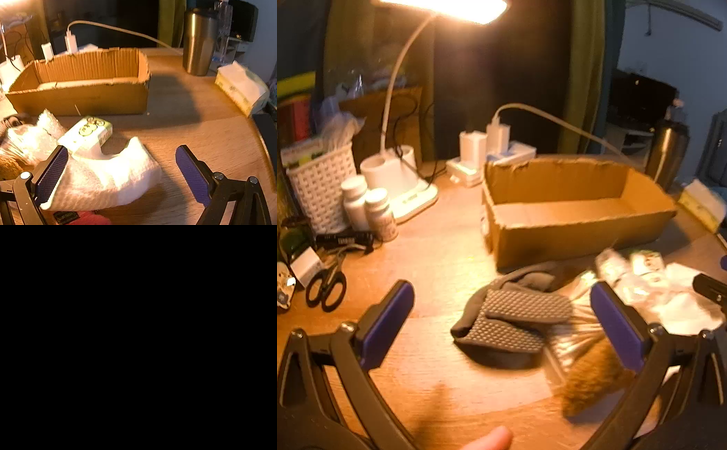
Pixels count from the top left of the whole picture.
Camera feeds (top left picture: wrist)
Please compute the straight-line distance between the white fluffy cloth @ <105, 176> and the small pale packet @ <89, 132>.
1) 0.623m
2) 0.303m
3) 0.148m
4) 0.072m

4

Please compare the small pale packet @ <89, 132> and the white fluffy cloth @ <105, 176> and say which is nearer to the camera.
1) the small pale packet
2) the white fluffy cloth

2

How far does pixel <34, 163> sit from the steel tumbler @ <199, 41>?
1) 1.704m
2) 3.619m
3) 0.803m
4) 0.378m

4

